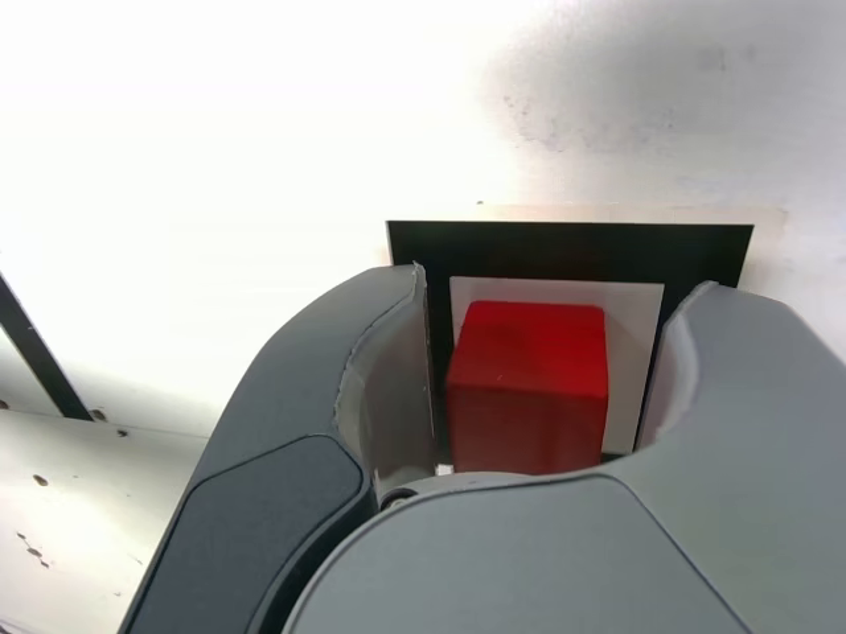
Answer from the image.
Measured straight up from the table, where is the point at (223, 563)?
0.109 m.

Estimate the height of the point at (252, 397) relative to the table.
0.083 m.

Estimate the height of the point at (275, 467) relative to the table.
0.095 m.

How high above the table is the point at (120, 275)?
0.000 m.

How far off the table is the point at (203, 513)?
0.104 m.

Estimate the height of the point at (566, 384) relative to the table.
0.036 m.

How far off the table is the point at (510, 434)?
0.042 m.

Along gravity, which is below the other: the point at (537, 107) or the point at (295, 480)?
The point at (537, 107).

